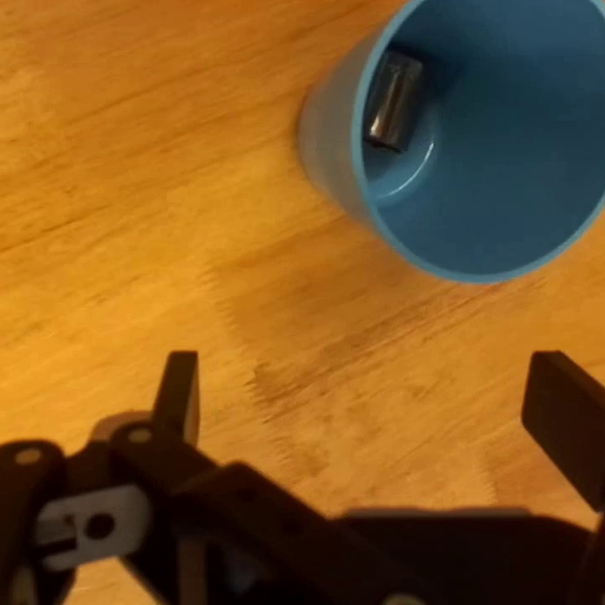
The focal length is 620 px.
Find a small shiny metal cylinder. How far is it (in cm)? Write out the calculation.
Pixel: (398, 76)
Edges: (383, 147), (402, 53)
Apparent size = √((402 - 383)² + (147 - 53)²) = 96 px
Real size ≈ 3.0 cm
Depth = focal length · real size / apparent size = 620 · 3.0 / 96 = 19.4 cm
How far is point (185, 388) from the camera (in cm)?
13.4
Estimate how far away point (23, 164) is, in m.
0.206
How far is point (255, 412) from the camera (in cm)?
24.6
